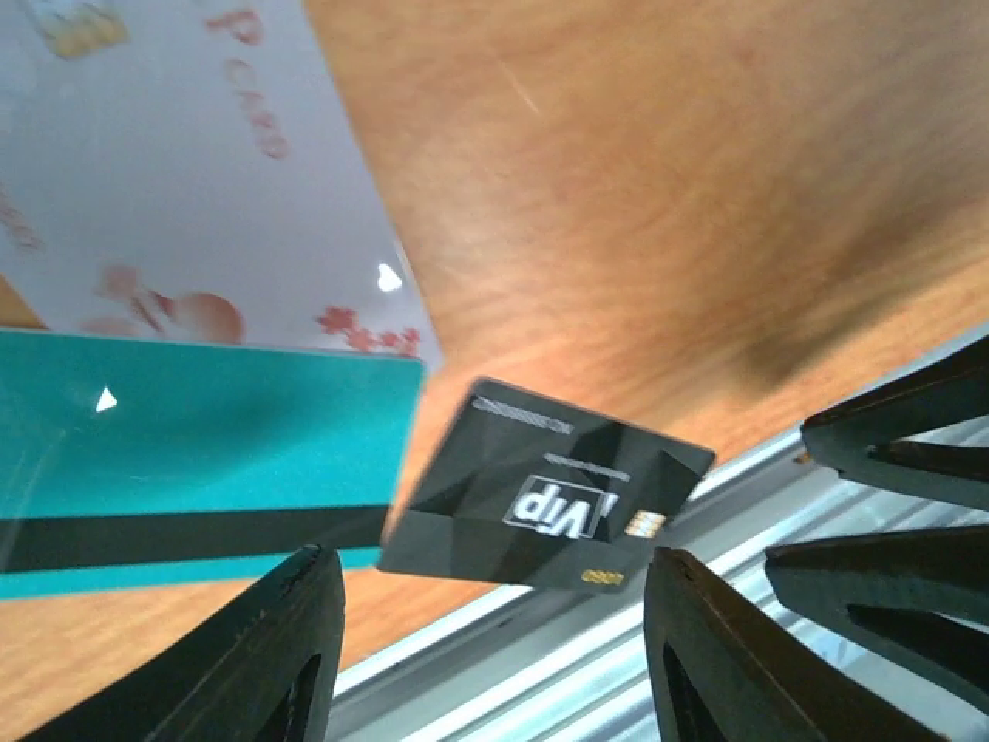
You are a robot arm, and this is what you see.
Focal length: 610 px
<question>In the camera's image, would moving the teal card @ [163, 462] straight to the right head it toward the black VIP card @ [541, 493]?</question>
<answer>Yes</answer>
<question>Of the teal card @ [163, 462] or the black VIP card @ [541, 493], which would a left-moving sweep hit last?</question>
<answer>The teal card</answer>
